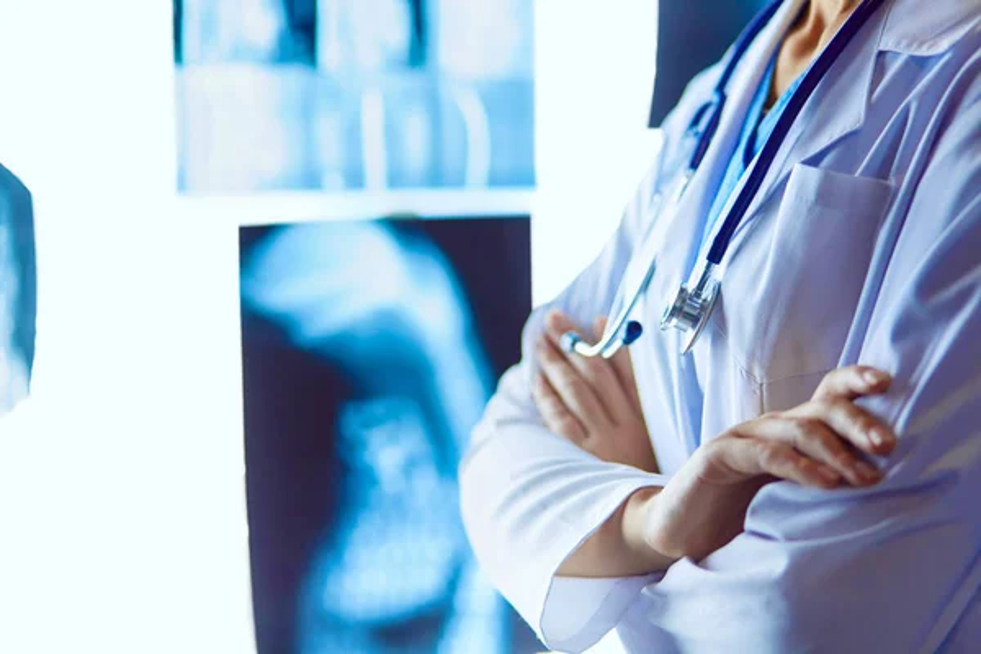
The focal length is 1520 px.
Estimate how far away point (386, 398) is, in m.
1.222
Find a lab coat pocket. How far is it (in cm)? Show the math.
Position in the image: (801, 275)
Edge pixels: (765, 409), (841, 174)
Apparent span = √((841 - 765)² + (409 - 174)²) = 247 px
True span ≈ 14.2 cm
Distance = focal length · true span / apparent span = 1520 · 14.2 / 247 = 87.4 cm
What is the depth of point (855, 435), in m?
0.794
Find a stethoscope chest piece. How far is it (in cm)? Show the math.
Position in the image: (692, 311)
Edge pixels: (682, 353), (712, 277)
Apparent span = √((712 - 682)² + (353 - 277)²) = 82 px
True span ≈ 5.0 cm
Distance = focal length · true span / apparent span = 1520 · 5.0 / 82 = 92.7 cm
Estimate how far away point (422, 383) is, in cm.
123.5
